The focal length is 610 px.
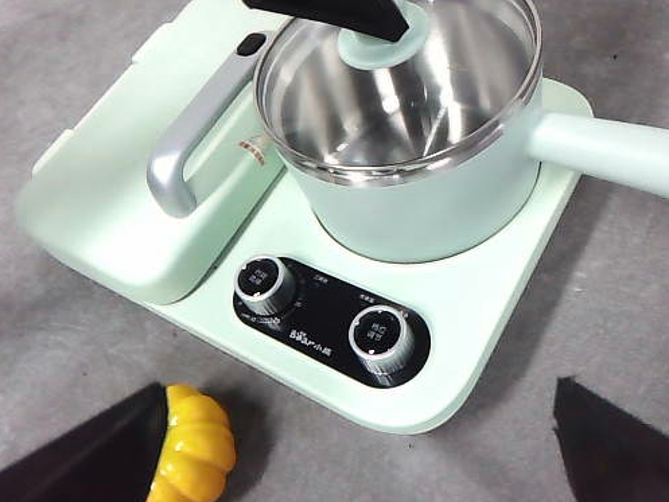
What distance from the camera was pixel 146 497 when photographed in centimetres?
11.4

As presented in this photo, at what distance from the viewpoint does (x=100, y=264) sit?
1.310ft

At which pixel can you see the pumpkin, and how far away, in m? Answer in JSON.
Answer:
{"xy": [187, 452], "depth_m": 0.351}

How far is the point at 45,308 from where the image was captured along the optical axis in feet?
1.672

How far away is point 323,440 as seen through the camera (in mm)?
381

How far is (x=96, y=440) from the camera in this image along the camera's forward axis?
3.84 inches

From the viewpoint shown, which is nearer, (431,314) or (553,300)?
(431,314)

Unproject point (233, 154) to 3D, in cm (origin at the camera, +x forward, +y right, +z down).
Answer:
(40.4, -6.6, -6.4)

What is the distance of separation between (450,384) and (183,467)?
0.158 meters

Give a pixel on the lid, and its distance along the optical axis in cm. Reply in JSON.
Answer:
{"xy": [458, 55], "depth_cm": 33.2}

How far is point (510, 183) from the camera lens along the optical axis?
333mm

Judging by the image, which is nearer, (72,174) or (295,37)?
(295,37)

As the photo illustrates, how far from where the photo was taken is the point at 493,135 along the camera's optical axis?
0.293m

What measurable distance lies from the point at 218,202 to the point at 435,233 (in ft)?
0.477

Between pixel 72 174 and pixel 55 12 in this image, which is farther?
pixel 55 12

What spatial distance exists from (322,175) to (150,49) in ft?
0.868

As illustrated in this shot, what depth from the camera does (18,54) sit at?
734mm

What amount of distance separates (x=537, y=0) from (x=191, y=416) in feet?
1.447

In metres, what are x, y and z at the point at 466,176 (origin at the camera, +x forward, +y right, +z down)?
(0.306, 0.067, -0.038)
